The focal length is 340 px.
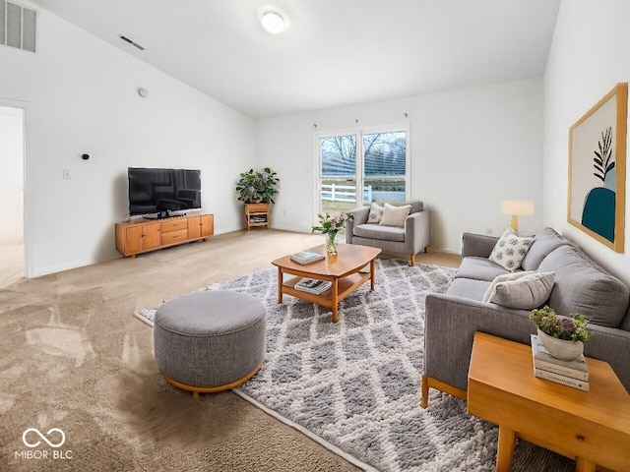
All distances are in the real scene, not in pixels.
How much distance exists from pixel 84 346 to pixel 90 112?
346 cm

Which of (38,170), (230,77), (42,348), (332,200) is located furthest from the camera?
(332,200)

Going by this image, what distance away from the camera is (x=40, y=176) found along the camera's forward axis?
159 inches

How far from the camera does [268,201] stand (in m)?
7.29

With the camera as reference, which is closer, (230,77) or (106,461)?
(106,461)

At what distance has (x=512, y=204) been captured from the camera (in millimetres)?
3977

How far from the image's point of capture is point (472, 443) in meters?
1.50

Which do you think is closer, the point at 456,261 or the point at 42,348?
the point at 42,348

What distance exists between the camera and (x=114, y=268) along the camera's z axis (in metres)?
4.38

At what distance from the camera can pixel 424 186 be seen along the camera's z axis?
5.43m

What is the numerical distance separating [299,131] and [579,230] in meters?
5.28

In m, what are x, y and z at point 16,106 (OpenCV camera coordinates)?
(-3.33, -1.44, 3.78)

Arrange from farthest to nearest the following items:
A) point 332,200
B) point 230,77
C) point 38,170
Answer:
1. point 332,200
2. point 230,77
3. point 38,170

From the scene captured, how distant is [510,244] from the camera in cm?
304

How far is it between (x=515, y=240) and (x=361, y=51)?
291 centimetres

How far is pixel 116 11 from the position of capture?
12.9 feet

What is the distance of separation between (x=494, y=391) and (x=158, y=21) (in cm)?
494

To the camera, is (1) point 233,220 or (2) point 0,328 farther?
(1) point 233,220

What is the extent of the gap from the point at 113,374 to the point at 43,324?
121 centimetres

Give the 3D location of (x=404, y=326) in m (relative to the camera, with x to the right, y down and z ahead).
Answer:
(0.70, 0.72, 2.67)

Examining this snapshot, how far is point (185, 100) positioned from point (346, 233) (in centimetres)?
365

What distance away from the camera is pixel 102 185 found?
4730mm

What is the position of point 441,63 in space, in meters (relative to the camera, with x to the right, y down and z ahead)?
(1.61, -2.20, 4.33)
